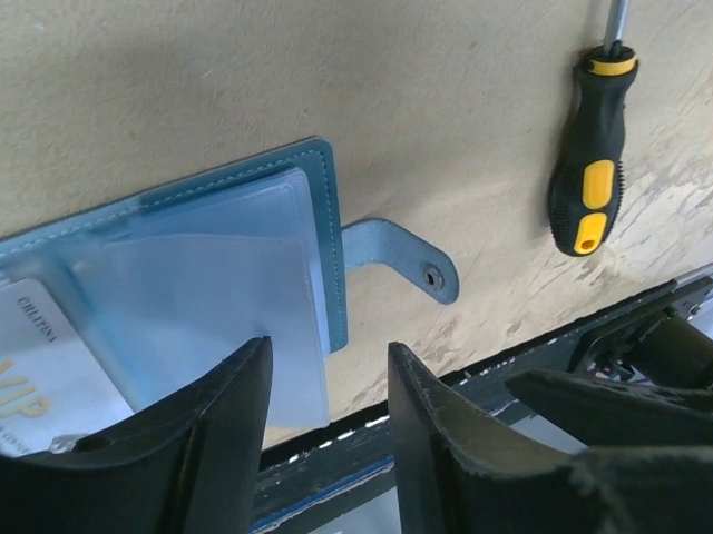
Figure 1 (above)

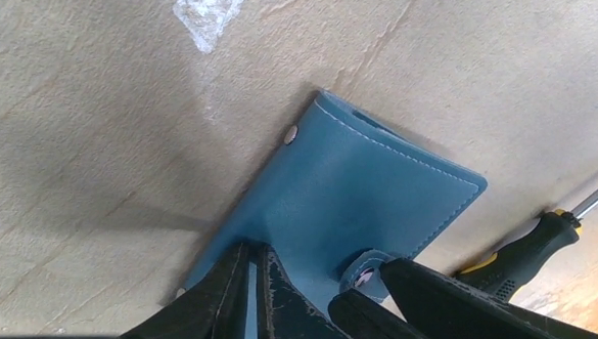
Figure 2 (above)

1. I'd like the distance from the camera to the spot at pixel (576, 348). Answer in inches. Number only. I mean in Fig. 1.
16.0
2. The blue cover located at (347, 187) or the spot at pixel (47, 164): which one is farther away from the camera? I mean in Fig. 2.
blue cover located at (347, 187)
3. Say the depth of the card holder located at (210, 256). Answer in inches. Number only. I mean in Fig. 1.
5.5
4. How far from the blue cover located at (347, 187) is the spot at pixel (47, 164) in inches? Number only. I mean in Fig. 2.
3.5
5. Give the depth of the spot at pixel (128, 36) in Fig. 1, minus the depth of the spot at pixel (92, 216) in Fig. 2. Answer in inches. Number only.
-0.8
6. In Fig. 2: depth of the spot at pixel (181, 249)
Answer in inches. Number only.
5.9
